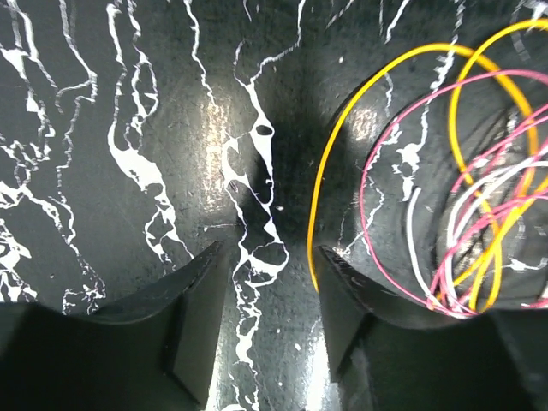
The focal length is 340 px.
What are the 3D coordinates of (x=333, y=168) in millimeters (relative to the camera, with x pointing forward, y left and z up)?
(153, -27, 19)

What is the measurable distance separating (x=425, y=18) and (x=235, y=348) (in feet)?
0.613

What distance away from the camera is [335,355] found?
10.8 centimetres

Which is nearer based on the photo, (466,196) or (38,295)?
(466,196)

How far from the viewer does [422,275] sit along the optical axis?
168 millimetres

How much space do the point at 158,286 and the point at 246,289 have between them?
91 mm

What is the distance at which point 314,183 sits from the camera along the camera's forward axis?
0.513ft

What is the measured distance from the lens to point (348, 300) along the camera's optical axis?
92mm

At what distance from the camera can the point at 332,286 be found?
0.113 m

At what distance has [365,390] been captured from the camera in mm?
76

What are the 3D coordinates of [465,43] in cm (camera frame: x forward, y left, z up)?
(13.3, -7.6, 6.7)

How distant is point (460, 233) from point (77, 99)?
0.190 metres

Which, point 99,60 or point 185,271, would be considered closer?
point 185,271

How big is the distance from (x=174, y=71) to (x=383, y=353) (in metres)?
0.136

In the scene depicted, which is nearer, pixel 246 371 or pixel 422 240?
pixel 422 240

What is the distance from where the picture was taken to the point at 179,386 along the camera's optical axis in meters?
0.075

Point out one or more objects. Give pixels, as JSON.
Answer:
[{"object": "yellow wire", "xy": [324, 157]}]

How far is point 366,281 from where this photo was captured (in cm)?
9.9
